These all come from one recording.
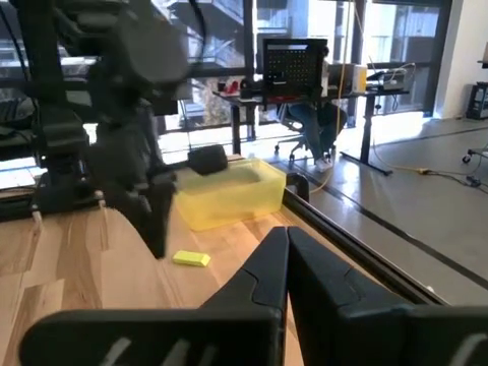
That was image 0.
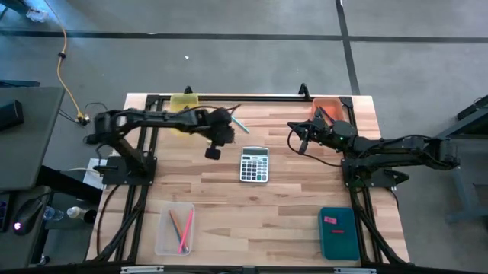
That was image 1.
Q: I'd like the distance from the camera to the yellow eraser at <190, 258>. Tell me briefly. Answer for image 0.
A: The depth at the yellow eraser at <190, 258> is 0.46 m.
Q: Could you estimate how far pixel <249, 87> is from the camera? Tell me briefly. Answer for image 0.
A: The camera is separated from pixel <249, 87> by 2.44 m.
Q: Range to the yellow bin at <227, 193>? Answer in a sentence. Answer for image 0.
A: The yellow bin at <227, 193> appears at a camera distance of 0.53 m.
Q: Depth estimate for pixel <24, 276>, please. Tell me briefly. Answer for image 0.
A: Measured from the camera, pixel <24, 276> is 0.44 m away.
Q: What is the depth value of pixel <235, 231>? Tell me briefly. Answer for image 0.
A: The z-distance from the camera to pixel <235, 231> is 0.54 m.
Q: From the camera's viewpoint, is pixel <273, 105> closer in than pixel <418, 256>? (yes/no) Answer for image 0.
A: no
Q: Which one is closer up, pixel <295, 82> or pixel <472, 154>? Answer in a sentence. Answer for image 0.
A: Comparing how far pixel <295, 82> and pixel <472, 154> are from the camera, the nearer is pixel <295, 82>.
